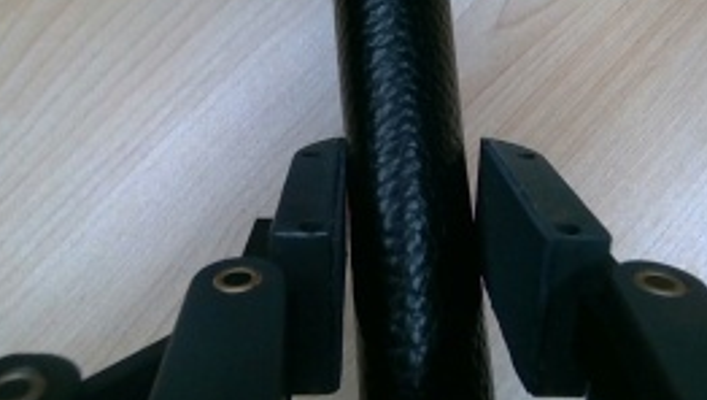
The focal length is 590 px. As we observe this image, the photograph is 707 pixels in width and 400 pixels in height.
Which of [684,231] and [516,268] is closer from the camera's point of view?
[516,268]

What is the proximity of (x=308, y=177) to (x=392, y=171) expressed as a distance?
0.051ft

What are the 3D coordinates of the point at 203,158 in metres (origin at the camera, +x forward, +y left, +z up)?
(0.189, 0.048, 0.014)

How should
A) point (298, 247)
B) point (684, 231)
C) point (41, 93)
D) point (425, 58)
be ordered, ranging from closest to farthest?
point (298, 247), point (425, 58), point (684, 231), point (41, 93)

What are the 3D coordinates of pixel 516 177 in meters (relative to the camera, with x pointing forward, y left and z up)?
(0.092, -0.026, 0.004)

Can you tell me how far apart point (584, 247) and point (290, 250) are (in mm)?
39

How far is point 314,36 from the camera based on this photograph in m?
0.19

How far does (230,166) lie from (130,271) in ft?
0.15

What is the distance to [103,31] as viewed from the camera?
198 millimetres

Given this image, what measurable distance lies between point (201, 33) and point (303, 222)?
0.446 ft

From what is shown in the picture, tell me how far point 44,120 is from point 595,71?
0.18 m

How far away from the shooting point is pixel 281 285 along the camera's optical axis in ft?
0.24

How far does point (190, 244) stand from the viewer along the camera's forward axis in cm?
18.4

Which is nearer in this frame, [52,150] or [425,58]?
[425,58]

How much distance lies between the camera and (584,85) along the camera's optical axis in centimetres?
18.4

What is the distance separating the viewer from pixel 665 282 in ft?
0.24

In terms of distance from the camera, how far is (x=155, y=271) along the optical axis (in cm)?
18.4

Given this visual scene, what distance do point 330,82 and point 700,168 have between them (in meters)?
0.12

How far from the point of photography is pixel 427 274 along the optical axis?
9.6cm

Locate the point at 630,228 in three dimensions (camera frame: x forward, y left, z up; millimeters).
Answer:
(177, -83, -8)

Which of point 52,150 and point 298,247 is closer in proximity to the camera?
point 298,247

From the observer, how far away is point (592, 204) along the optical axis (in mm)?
178

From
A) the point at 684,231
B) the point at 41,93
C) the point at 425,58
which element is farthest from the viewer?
the point at 41,93
